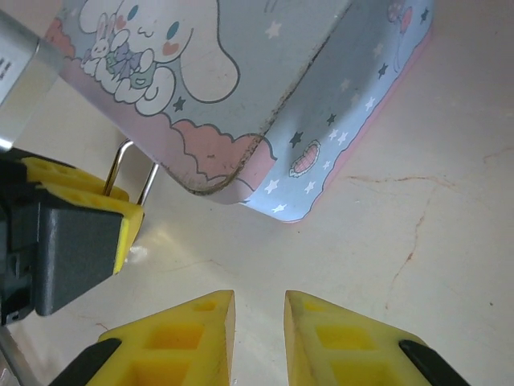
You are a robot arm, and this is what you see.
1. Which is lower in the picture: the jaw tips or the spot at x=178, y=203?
the jaw tips
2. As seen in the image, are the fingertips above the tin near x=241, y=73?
no
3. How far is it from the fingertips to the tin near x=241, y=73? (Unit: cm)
7.5
